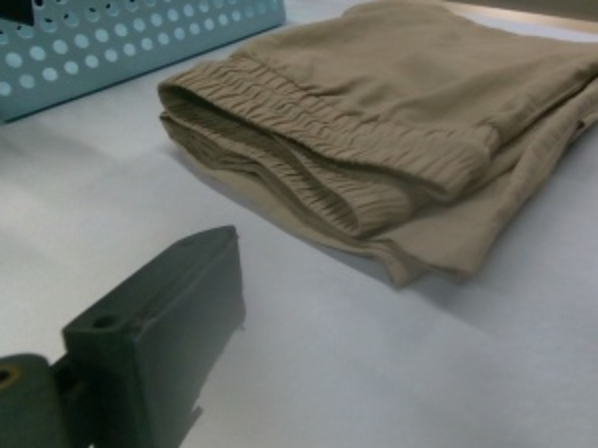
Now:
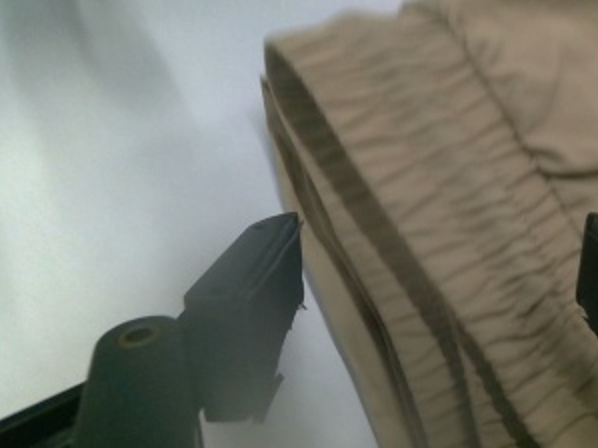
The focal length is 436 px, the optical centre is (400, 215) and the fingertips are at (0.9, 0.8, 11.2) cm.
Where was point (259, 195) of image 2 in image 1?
[177, 177]
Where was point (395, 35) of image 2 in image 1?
[222, 62]
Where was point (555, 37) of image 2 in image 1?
[307, 55]
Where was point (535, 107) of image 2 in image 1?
[301, 73]
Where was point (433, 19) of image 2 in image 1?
[240, 55]
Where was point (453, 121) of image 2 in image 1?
[262, 84]
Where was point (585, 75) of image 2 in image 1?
[329, 66]
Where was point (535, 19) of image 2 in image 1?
[295, 52]
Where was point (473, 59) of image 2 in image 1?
[265, 64]
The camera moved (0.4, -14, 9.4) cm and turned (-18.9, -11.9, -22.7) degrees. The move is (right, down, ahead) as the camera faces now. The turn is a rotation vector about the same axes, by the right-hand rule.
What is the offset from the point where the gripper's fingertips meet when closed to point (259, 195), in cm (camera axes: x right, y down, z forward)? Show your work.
In image 1: (177, 177)
Lens distortion: small
With the camera's turn undone = (177, 177) rotated by (18.9, 11.9, 22.7) degrees = (323, -38)
Disparity in y = -38 - 195 = -233 px
Pixels from centre = -38 - 215 = -253 px
Depth = (focal length * move down - pixels from centre * move ahead) / disparity = (436 * (-14) - (-253) * 9.4) / (-233) = (-6104 - (-2378.2)) / (-233) = -3725.8 / (-233) = 16.0 cm
Right of the camera = (x - centre x) * depth / focal length = (259 - 400) * 16.0 / 436 = -5.2 cm
Down from the camera = (y - centre y) * depth / focal length = (195 - 215) * 16.0 / 436 = -0.7 cm
Offset = (right, down, depth) - fingertips = (-5.2, -0.7, 16.0) - (0.9, 0.8, 11.2) = (-6.1, -1.5, 4.8) cm
Is that point where the fingertips would close? no
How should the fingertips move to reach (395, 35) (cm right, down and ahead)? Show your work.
In image 1: (222, 62)
Lens distortion: small
With the camera's turn undone = (222, 62) rotated by (18.9, 11.9, 22.7) degrees = (406, -165)
Disparity in y = -165 - 35 = -200 px
Pixels from centre = -165 - 215 = -380 px
Depth = (focal length * move down - pixels from centre * move ahead) / disparity = (436 * (-14) - (-380) * 9.4) / (-200) = (-6104 - (-3572)) / (-200) = -2532 / (-200) = 12.7 cm
Right of the camera = (x - centre x) * depth / focal length = (395 - 400) * 12.7 / 436 = -0.1 cm
Down from the camera = (y - centre y) * depth / focal length = (35 - 215) * 12.7 / 436 = -5.2 cm
Offset = (right, down, depth) - fingertips = (-0.1, -5.2, 12.7) - (0.9, 0.8, 11.2) = (-1.0, -6.0, 1.5) cm
Is that point where the fingertips would close? no
